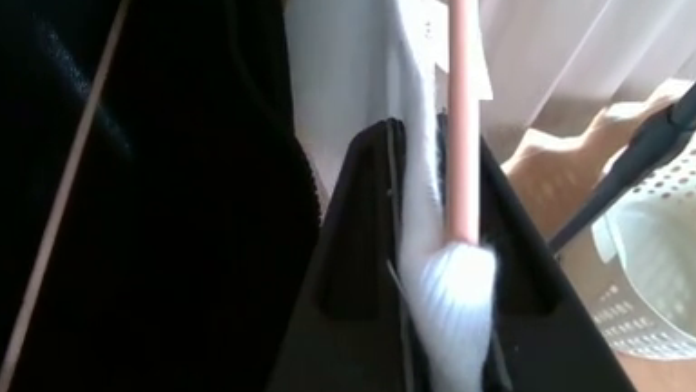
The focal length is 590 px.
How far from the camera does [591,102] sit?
115.8 centimetres

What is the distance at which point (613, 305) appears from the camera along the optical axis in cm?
95.6

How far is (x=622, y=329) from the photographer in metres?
1.00

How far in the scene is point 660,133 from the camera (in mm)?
400

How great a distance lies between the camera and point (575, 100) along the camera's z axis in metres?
1.13

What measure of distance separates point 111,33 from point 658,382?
3.926ft

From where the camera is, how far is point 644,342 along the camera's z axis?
3.282ft

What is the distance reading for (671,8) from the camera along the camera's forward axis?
34.57 inches

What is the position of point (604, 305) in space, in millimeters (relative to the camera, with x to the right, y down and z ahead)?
(438, 187, 988)

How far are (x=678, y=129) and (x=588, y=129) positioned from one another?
3.223 ft

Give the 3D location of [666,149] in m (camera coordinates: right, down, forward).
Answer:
(0.228, -0.033, 0.408)

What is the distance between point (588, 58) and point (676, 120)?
2.156ft

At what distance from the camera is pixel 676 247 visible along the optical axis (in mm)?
1189

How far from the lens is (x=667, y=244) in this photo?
1.20 metres

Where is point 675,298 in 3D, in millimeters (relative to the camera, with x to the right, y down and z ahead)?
(656, 206, 1150)
